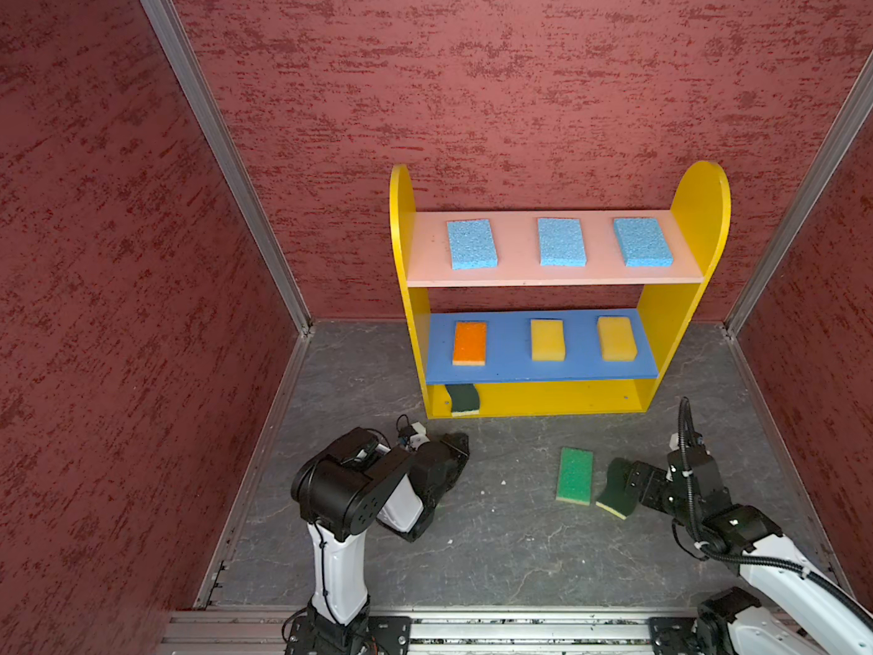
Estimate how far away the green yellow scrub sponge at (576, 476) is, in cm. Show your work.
Physical size ≈ 11.6 cm
Edges: (573, 503), (578, 449)
Apparent size = √((578 - 573)² + (503 - 449)²) = 54 px
Focal length ≈ 450 px
Distance from the camera = focal length × physical size / apparent size = 450 × 11.6 / 54 = 96.7 cm
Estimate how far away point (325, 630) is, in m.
0.66
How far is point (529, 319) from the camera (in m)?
1.01
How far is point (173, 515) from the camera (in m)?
0.78
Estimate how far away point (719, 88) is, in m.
0.81
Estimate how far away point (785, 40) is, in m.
0.76
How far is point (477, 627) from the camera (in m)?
0.78
